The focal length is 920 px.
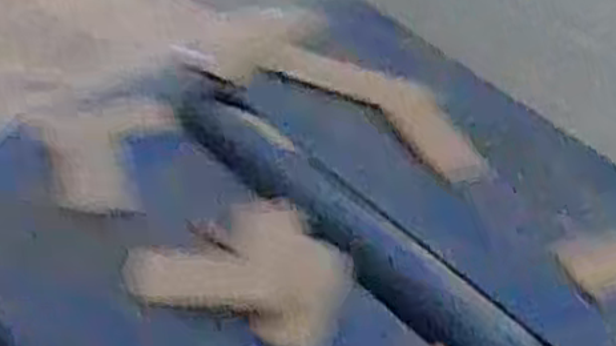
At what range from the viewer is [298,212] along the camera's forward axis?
58.7 cm

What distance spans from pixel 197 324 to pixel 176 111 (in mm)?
173

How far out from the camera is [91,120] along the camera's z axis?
636 millimetres

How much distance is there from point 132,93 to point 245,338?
217 mm

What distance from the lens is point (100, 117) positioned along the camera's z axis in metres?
0.639

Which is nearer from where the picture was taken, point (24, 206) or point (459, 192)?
point (24, 206)

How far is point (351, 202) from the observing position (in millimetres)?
593

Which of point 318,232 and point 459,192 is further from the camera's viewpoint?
point 459,192

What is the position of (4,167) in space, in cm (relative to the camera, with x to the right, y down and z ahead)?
(-17.7, -0.4, 57.2)

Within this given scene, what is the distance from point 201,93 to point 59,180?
0.130 meters

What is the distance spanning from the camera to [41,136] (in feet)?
1.996

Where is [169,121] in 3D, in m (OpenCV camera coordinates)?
(-0.093, -0.035, 0.645)

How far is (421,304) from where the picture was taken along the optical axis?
1.749ft

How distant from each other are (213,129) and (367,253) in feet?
0.496

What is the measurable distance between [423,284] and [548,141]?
177 millimetres

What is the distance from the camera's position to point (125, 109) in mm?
645

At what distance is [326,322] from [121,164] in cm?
17.4

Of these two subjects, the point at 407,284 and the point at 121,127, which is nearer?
the point at 407,284

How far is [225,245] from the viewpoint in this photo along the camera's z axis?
1.891 feet

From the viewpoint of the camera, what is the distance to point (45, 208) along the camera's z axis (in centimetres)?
57.7

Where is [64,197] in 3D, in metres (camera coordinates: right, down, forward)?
(-0.145, 0.014, 0.580)
